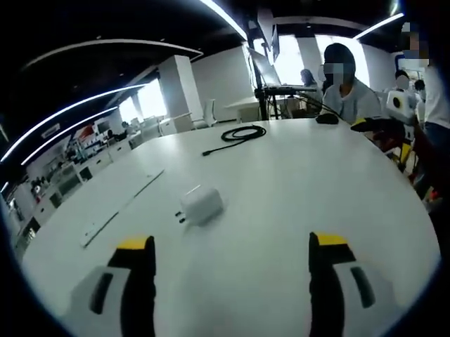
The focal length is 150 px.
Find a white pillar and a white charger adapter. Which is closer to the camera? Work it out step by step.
White pillar: at (178, 87), depth: about 359.1 cm
White charger adapter: at (202, 203), depth: about 18.2 cm
Comparison: 18.2 < 359.1
Answer: white charger adapter
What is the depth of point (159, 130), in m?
2.358
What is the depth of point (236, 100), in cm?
439.7
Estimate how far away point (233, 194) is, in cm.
23.5
